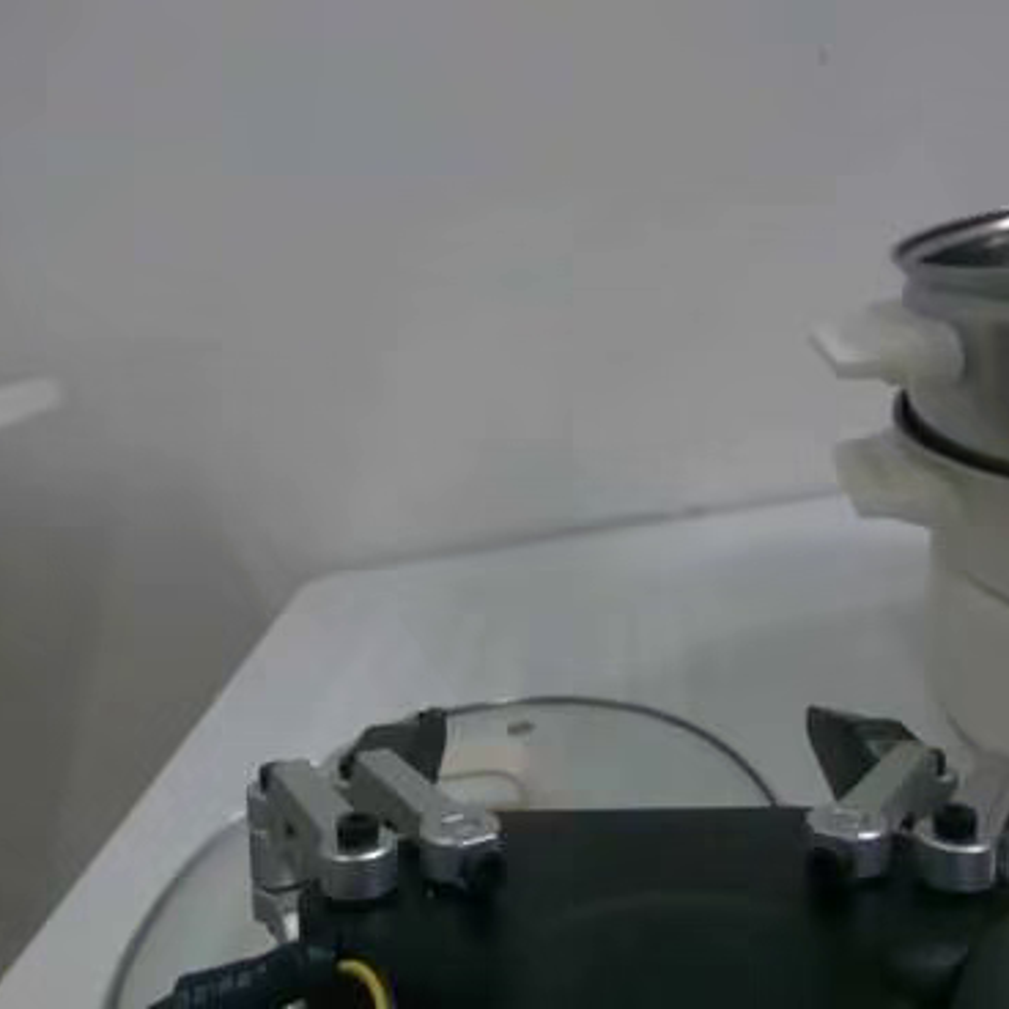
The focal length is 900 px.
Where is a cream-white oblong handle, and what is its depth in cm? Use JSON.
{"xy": [886, 344], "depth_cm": 34.9}
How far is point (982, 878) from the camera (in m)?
0.15
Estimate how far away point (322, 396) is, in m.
0.72
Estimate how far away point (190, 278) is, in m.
0.69
